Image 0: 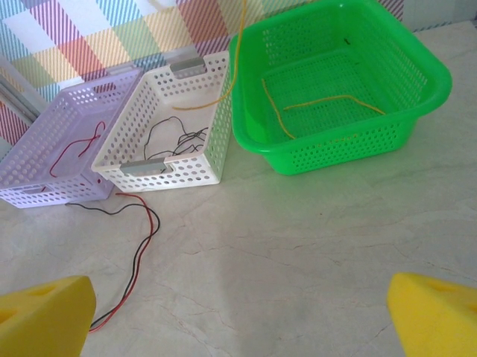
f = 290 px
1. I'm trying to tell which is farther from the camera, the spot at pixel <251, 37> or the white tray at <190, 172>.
the spot at pixel <251, 37>
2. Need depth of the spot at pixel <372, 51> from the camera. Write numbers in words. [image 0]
four hundred ninety-eight millimetres
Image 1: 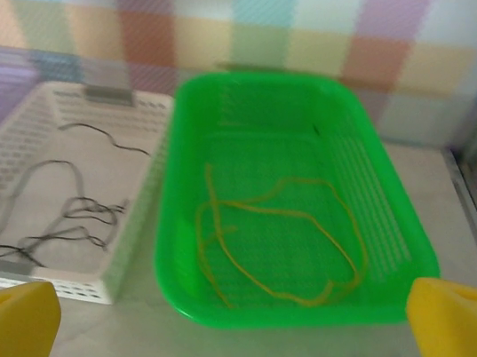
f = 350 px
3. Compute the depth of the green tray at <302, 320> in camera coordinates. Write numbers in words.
two hundred ninety-one millimetres
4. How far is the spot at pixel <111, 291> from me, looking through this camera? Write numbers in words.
three hundred sixty-one millimetres
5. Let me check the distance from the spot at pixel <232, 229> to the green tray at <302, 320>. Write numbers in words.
one hundred seventy-seven millimetres
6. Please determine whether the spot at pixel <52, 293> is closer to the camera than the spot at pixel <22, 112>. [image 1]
yep
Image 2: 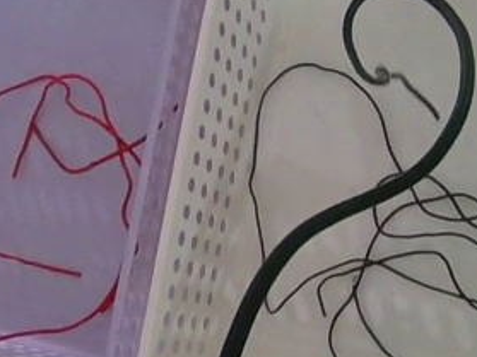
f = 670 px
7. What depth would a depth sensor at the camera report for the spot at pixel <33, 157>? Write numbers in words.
four hundred ninety-eight millimetres
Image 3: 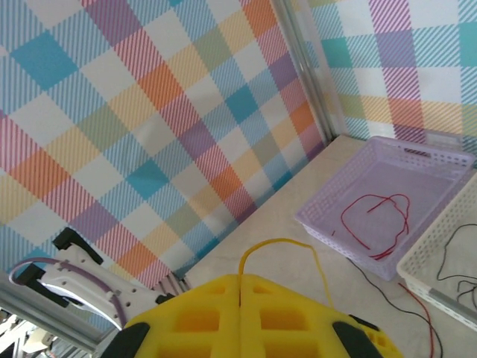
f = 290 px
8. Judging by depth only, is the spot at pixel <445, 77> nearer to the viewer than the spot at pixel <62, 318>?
yep
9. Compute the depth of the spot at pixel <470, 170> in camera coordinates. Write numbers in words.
six hundred fifty-two millimetres
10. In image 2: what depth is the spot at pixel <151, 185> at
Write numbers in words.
three hundred sixty-eight millimetres
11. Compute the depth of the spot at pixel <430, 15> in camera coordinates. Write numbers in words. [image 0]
five hundred seventy millimetres
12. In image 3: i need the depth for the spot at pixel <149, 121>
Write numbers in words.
seven hundred forty-nine millimetres
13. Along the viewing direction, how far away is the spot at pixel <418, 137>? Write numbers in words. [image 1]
six hundred fifteen millimetres
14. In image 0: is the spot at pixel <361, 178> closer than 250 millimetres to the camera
nope
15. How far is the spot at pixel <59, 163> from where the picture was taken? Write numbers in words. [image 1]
five hundred eight millimetres
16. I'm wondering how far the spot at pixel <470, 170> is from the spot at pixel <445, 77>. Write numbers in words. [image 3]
two hundred fourteen millimetres
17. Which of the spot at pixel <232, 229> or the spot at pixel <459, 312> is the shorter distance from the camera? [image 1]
the spot at pixel <459, 312>
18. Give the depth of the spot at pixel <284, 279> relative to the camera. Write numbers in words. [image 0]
three hundred forty-five millimetres
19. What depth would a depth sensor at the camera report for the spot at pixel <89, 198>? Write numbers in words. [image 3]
seven hundred thirty-six millimetres
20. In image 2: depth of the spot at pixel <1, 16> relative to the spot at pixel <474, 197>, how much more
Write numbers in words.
one hundred sixty-four millimetres
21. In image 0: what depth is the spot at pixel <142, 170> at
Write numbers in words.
four hundred forty-three millimetres
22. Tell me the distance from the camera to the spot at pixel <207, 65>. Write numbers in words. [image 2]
three hundred seventy-four millimetres
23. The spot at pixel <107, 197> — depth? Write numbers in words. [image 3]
seven hundred fifty-six millimetres
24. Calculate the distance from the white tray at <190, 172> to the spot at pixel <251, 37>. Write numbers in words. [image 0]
three hundred twenty-four millimetres
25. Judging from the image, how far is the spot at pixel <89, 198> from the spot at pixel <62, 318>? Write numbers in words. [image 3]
three hundred thirty-eight millimetres
